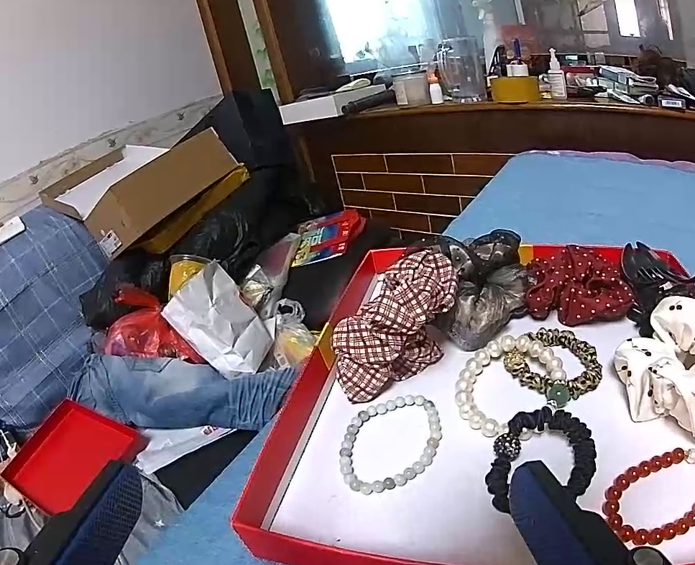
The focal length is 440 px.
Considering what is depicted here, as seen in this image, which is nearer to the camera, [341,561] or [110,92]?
[341,561]

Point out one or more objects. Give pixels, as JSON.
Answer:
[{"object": "white scrunchie", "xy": [686, 366]}, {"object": "red tray", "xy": [511, 563]}]

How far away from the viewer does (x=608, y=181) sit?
0.55 metres

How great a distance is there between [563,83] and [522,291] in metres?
0.75

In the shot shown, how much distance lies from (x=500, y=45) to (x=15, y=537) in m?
1.44

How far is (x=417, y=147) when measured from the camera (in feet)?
3.38

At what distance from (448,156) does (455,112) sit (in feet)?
0.36

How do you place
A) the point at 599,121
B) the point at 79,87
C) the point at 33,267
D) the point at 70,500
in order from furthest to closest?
1. the point at 79,87
2. the point at 33,267
3. the point at 599,121
4. the point at 70,500

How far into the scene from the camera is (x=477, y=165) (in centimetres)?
95.2

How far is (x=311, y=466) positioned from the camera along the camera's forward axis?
217mm

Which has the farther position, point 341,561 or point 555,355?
point 555,355

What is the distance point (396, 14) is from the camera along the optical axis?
3.606 feet

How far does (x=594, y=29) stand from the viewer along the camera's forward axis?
0.79m

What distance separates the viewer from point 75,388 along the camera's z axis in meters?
0.82

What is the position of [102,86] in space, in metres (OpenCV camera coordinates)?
(-0.796, -0.680, 1.208)

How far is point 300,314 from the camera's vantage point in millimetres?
978

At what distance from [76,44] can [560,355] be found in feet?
5.12

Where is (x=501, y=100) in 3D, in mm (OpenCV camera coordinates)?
(324, -391, 842)
